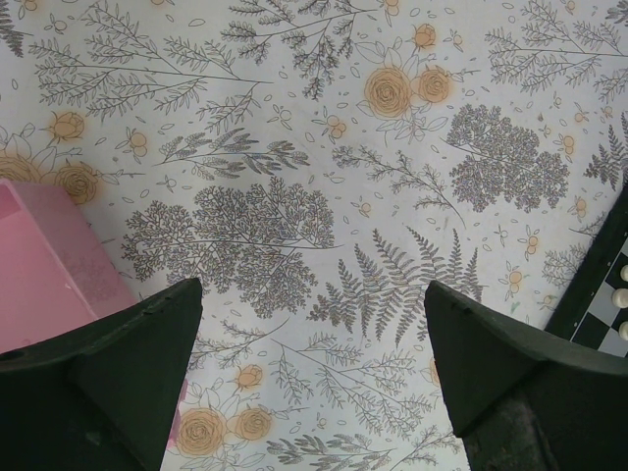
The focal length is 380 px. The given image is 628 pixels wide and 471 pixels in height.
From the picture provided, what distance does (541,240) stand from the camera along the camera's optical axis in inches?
13.62

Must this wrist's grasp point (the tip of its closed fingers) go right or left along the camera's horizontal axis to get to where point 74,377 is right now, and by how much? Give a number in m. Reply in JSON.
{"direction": "left", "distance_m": 0.045}

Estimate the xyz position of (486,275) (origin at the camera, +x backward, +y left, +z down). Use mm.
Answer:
(-336, -151, 32)

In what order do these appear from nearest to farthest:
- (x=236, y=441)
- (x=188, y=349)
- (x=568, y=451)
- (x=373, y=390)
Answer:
(x=568, y=451) < (x=188, y=349) < (x=236, y=441) < (x=373, y=390)

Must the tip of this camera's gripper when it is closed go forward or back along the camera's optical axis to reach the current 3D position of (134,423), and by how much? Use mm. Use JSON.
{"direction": "back", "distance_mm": 52}

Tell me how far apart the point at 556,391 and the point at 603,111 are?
39.1 centimetres

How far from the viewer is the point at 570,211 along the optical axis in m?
0.351

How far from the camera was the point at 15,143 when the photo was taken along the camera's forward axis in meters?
0.251

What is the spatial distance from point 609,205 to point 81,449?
439 millimetres

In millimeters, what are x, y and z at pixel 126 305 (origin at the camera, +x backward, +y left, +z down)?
(-254, 127, 45)

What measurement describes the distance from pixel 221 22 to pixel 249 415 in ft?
0.975

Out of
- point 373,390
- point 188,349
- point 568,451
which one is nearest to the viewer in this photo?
point 568,451

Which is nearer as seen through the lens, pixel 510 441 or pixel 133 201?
pixel 510 441

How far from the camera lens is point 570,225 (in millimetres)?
352

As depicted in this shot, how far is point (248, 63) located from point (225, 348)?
21.4 centimetres

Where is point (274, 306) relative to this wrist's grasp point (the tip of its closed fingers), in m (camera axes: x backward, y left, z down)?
(-0.148, 0.030, 0.033)

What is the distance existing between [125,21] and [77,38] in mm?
34

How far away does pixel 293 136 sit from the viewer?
0.291m

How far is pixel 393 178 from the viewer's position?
1.019ft

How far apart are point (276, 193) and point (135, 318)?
0.651ft

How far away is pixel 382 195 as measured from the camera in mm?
310

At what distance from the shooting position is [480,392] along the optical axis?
0.314 feet

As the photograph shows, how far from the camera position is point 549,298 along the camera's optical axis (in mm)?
353

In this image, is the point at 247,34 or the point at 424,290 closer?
the point at 247,34

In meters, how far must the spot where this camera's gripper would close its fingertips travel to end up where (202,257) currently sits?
0.157

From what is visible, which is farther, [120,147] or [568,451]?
[120,147]

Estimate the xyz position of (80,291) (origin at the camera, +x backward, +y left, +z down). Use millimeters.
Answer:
(-202, 125, 28)
